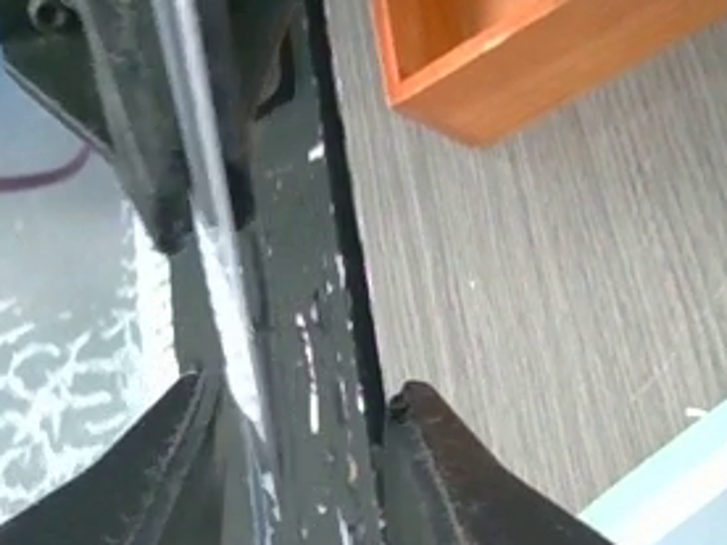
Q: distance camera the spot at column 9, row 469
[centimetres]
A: That's 58.1 cm.
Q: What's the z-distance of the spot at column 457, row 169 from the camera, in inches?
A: Approximately 16.7 in.
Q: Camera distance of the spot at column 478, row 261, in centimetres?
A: Approximately 40.7 cm.
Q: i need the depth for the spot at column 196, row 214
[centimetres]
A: 15.1 cm, roughly.
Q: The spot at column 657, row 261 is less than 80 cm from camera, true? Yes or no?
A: yes
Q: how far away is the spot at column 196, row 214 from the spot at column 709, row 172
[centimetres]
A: Looks like 23.9 cm.
